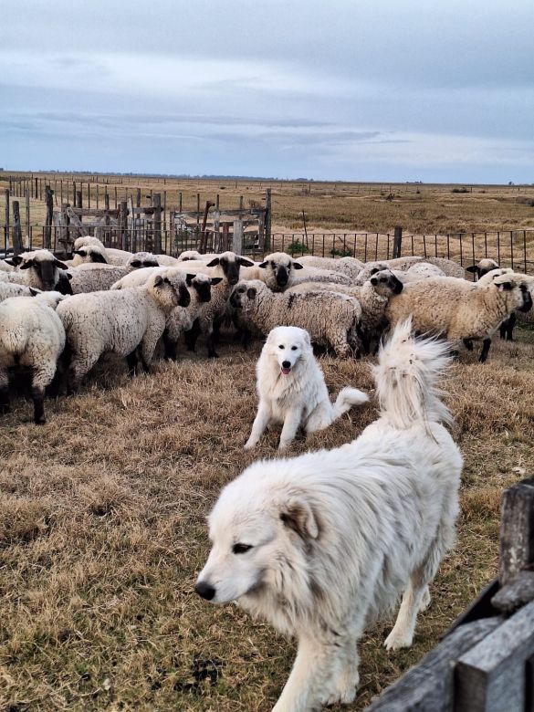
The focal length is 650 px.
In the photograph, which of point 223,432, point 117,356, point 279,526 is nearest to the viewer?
point 279,526

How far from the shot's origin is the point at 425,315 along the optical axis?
34.6 ft

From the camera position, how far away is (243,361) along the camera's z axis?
10219 millimetres

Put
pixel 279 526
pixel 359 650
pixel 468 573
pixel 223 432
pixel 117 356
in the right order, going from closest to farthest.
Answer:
pixel 279 526 → pixel 359 650 → pixel 468 573 → pixel 223 432 → pixel 117 356

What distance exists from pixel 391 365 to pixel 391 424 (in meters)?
0.36

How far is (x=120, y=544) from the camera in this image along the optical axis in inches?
184

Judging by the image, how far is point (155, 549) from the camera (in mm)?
4613

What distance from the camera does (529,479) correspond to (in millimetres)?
2162

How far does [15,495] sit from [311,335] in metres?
5.80

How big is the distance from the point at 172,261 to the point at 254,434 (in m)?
7.46

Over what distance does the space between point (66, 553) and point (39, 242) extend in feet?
69.6

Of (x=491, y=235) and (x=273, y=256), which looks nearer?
(x=273, y=256)

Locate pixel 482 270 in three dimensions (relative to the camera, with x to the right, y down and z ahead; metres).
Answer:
(4.36, -1.73, 13.24)

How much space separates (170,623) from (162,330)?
6.46 m

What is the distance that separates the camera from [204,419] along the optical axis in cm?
720

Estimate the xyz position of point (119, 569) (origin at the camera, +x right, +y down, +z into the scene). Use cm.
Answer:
(-98, 142, 436)

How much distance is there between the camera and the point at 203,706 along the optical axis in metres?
3.29

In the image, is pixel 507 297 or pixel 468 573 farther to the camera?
pixel 507 297

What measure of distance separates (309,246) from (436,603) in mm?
20804

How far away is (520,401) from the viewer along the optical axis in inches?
300

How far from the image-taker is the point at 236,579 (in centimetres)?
282

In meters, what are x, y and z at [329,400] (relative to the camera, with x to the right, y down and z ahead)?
(0.69, 0.49, 7.25)
